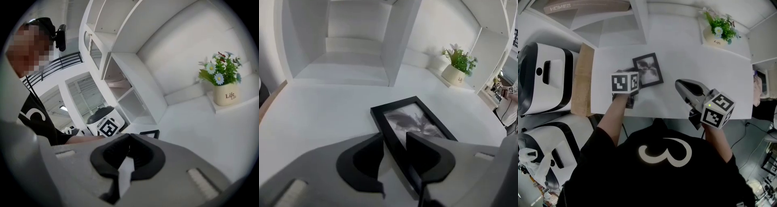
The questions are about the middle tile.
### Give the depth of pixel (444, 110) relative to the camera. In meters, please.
Roughly 0.204 meters.

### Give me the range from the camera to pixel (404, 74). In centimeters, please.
Its depth is about 29.9 centimeters.

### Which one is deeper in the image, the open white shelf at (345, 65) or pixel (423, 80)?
It's pixel (423, 80).

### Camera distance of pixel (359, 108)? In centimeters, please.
15.0 centimeters, roughly.

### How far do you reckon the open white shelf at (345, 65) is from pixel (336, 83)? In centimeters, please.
Around 8.7 centimeters, point to point.

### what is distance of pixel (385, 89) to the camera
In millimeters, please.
207 millimeters, roughly.

